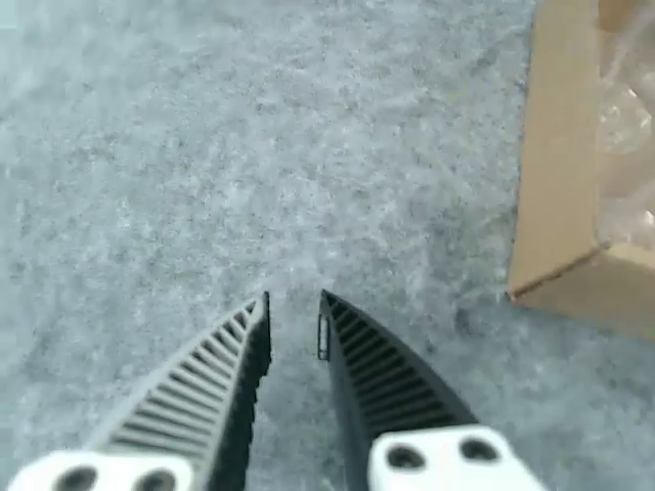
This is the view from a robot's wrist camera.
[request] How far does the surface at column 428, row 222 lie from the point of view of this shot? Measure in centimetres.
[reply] 17.0 centimetres
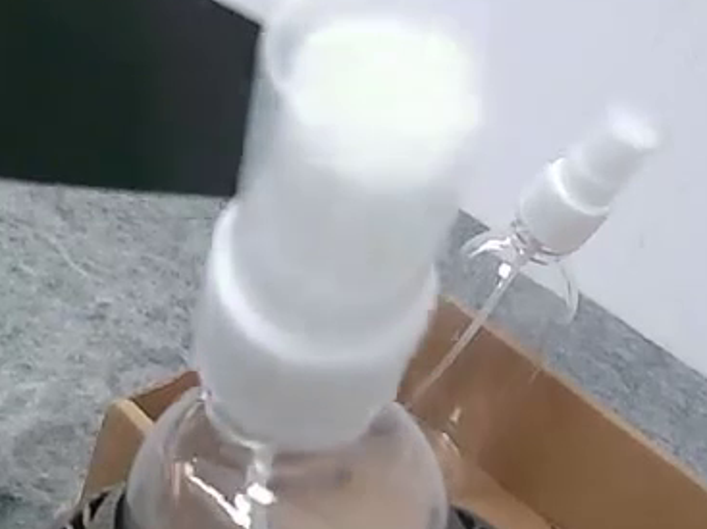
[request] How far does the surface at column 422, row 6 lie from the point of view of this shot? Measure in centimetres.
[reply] 51.4 centimetres
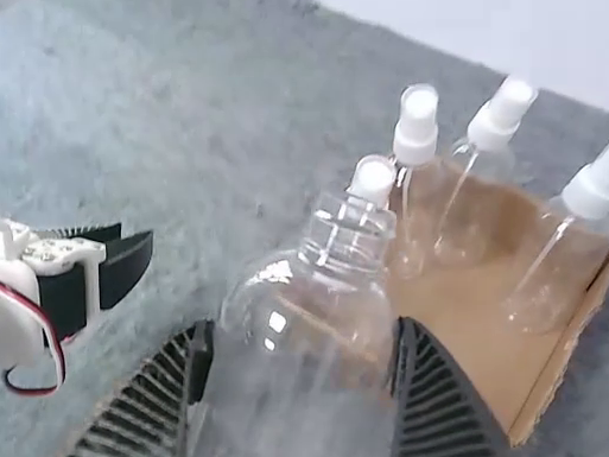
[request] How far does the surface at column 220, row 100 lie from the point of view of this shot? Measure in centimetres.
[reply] 55.1 centimetres
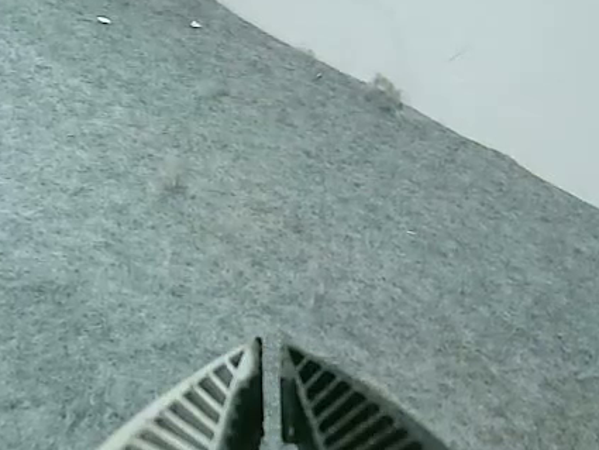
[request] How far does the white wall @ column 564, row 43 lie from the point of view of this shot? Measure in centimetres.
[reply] 45.5 centimetres
